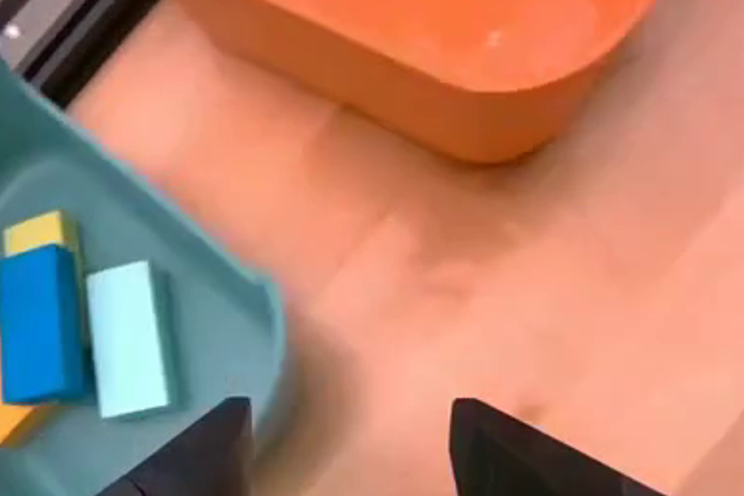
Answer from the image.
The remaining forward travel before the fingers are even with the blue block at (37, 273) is 144 mm.
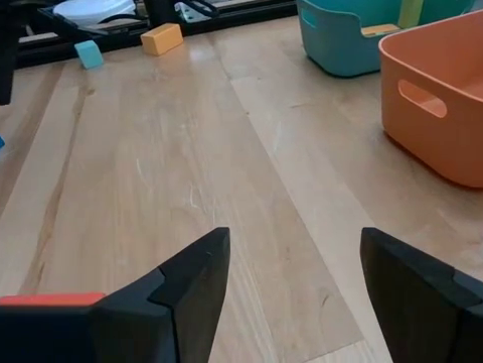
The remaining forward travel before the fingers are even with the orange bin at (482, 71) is 270 mm.
